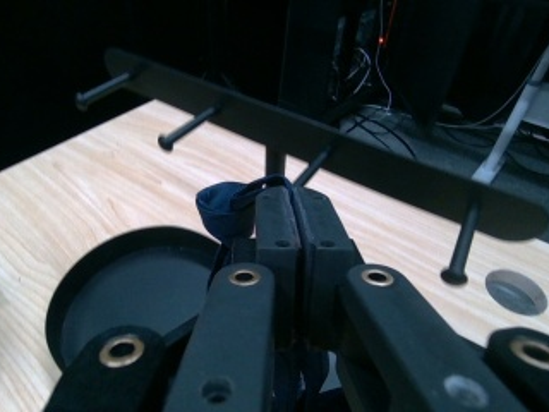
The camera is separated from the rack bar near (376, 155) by 164 mm.
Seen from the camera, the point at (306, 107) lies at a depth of 1687 mm.
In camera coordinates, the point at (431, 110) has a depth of 1488 mm.
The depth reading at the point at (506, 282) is 353 mm.
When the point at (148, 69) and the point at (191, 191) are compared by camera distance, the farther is the point at (191, 191).
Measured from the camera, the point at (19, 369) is 272 mm away.
